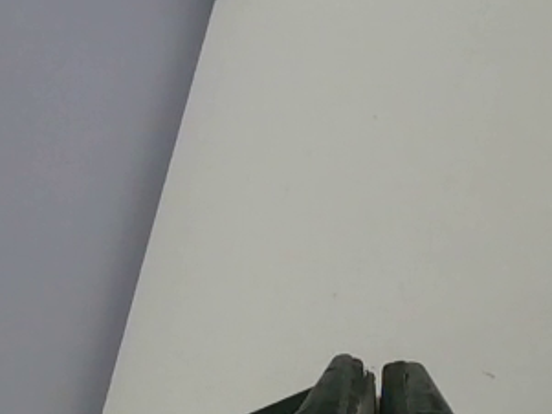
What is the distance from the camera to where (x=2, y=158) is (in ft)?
2.501

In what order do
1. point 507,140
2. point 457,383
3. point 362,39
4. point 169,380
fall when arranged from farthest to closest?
point 169,380
point 362,39
point 507,140
point 457,383

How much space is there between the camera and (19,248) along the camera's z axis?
75.9cm

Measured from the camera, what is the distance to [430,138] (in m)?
0.435

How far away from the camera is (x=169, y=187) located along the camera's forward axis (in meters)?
0.794

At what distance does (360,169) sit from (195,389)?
232 millimetres

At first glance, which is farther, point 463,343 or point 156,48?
point 156,48

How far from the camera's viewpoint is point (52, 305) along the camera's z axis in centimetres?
76.9

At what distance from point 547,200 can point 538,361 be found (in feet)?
0.263

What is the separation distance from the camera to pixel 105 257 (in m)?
0.802

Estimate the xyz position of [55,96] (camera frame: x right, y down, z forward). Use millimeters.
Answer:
(-221, -111, 796)

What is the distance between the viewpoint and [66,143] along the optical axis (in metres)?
0.795

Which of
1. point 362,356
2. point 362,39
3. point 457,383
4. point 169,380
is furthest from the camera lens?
point 169,380

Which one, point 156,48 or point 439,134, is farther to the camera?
point 156,48

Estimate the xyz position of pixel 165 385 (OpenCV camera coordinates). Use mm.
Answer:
(-94, 155, 632)

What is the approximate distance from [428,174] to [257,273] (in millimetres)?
186

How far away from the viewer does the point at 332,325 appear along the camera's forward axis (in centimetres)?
45.4

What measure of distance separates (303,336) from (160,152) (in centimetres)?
42.2

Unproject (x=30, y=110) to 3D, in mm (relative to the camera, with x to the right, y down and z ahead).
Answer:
(-242, -93, 781)

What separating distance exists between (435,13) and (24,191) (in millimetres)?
469

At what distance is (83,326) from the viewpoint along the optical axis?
0.782 metres

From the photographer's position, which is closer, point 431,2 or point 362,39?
point 431,2

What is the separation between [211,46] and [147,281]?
0.268 m
